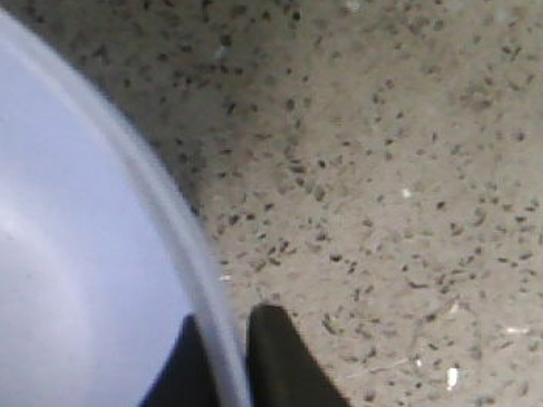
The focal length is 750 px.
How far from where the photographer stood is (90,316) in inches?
5.60

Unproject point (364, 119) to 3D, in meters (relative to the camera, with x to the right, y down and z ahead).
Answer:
(0.020, -0.018, 0.165)

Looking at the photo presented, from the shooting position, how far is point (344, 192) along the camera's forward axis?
16.7cm

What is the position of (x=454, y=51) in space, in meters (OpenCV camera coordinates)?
(0.039, -0.033, 0.163)

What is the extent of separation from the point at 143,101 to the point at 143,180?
56 millimetres

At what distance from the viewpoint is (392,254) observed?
16.8cm

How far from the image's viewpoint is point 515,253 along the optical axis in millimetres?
166

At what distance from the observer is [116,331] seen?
0.140 meters

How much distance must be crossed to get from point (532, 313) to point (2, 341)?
110 mm

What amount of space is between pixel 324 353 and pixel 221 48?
7.1 centimetres

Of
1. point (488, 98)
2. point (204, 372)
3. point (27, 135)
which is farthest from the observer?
point (488, 98)

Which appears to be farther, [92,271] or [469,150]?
[469,150]

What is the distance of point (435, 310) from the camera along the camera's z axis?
6.62 inches

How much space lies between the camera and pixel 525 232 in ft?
0.544

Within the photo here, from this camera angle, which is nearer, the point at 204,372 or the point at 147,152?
the point at 204,372

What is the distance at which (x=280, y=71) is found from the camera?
165 mm
